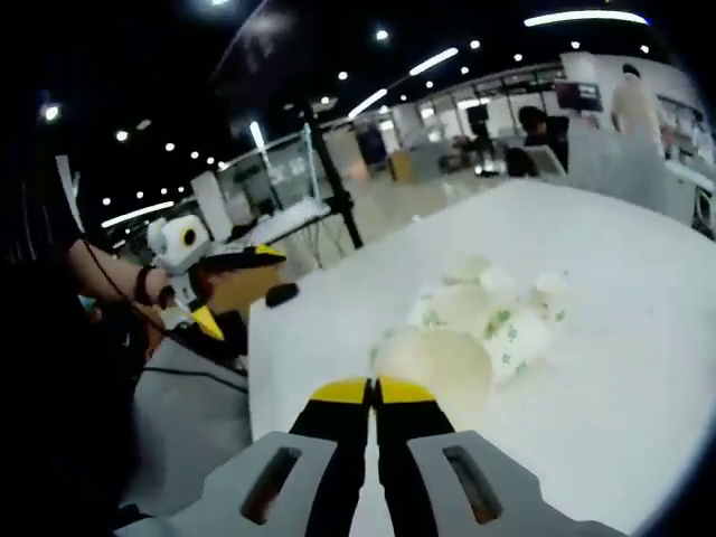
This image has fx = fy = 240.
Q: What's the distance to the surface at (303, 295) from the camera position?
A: about 57.6 centimeters
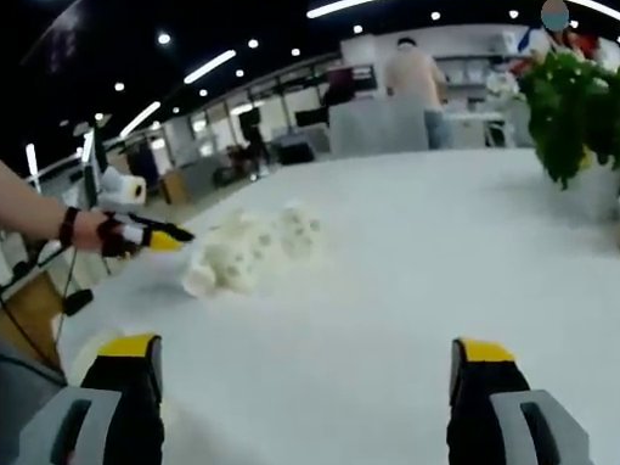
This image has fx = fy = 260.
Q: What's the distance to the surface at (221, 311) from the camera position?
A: about 33.5 centimeters
